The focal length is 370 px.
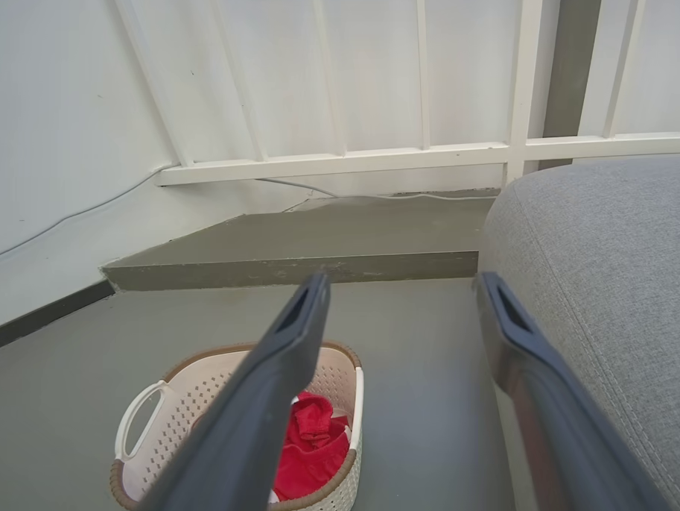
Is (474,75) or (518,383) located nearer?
(518,383)

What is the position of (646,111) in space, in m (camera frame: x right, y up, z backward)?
(0.709, 0.335, -0.743)

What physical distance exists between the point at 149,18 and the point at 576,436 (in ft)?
3.422

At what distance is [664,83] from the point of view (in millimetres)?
708

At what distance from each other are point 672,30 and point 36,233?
1444 millimetres

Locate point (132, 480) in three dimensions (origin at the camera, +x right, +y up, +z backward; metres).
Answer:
(-0.243, -0.265, -0.456)

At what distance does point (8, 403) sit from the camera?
758 millimetres

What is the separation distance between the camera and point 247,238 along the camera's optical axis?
99.8 cm

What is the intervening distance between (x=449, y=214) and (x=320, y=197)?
42.7 centimetres

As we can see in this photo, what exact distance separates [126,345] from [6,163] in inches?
17.33

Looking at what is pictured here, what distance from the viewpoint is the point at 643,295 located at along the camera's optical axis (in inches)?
9.97

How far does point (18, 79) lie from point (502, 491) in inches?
43.32

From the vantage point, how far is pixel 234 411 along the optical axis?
7.0 cm

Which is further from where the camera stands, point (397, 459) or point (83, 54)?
point (83, 54)

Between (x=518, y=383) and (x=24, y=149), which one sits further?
(x=24, y=149)

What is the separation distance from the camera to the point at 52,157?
0.834 metres

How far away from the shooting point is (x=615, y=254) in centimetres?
29.7

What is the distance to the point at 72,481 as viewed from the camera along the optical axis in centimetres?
59.6

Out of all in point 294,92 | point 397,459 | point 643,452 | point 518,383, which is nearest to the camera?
point 518,383

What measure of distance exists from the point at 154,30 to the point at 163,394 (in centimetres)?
76.9

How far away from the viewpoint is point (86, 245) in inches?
37.00

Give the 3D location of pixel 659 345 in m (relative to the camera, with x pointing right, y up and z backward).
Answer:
(0.217, -0.061, -0.219)

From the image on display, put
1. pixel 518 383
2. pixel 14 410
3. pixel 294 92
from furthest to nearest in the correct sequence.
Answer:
pixel 294 92 → pixel 14 410 → pixel 518 383
